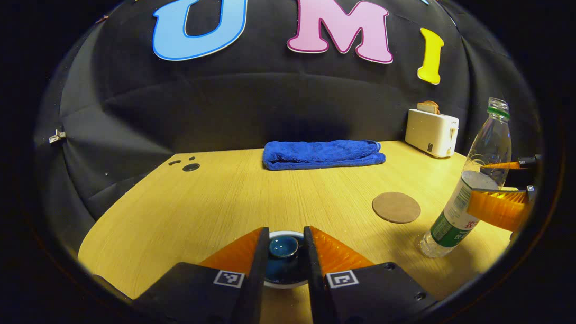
Where along the depth axis is the pale wooden table located at [218, 199], counting from the camera? Report lengths in cm.

31.2 cm

Where along the depth axis is the teacup lid located at [283, 247], counting from the camera? Report lengths in cm.

13.4 cm

Where along the depth axis is the folded blue towel located at [323, 153], counting from the camera? Report lengths in cm.

48.7 cm

Where along the depth axis is the spot at [407, 151], counting from the camera? Report lengths in cm.

49.9 cm

Where along the depth axis is the spot at [153, 125], counting from the camera? Report lengths in cm.

42.2 cm

Where along the depth axis is the spot at [390, 107], counting from the camera? Report lengths in cm.

50.1 cm

